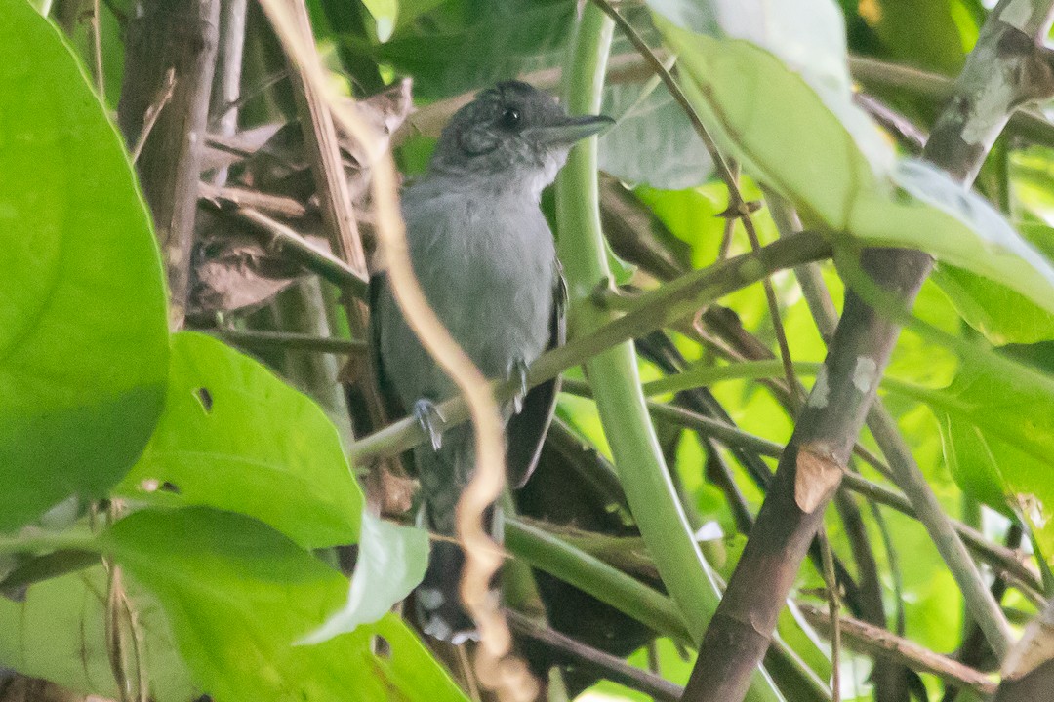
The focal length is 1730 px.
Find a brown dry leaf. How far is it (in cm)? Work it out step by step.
Position in the image: (278, 175)
Opposite edges: (189, 313), (407, 79)
Size in the image = sqrt((407 - 189)^2 + (313 - 79)^2) = 320 px
Actual size: about 7.6 cm
Distance = focal length * actual size / size in the image = 1730 * 7.6 / 320 = 41.1 cm
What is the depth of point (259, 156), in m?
0.42
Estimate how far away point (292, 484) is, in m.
0.30
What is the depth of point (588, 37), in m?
0.39
